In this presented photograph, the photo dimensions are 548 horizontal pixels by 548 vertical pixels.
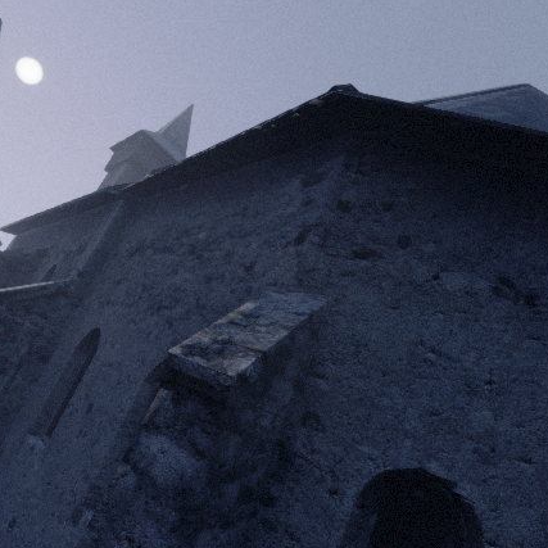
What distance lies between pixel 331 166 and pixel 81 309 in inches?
237

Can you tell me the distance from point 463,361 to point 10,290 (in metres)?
7.77

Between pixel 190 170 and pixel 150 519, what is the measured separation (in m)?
5.71

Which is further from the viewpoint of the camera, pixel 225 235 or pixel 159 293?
pixel 159 293

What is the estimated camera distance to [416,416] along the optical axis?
12.3ft

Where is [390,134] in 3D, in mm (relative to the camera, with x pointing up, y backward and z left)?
(1586, -4853, -1303)

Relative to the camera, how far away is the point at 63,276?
9.09 metres

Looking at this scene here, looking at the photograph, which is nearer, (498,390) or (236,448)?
(236,448)

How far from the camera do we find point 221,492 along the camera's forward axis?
2.93m

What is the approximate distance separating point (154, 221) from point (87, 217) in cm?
362

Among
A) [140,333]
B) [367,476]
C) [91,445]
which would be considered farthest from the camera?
[140,333]

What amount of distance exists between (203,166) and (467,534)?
5.87m

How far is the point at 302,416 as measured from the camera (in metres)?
3.80

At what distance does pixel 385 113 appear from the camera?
4456mm

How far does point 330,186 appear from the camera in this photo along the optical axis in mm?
4771

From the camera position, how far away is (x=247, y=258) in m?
5.12

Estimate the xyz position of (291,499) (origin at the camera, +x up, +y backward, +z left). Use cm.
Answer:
(-196, -353, -14)

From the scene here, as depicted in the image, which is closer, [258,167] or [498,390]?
[498,390]

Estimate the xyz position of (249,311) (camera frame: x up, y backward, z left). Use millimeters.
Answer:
(-353, -3850, 243)

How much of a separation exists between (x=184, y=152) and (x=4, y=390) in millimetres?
20295

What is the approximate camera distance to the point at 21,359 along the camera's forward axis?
7.67 metres

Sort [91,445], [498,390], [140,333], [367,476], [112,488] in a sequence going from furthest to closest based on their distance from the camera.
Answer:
[140,333]
[91,445]
[498,390]
[367,476]
[112,488]

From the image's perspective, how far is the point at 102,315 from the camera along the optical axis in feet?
24.0
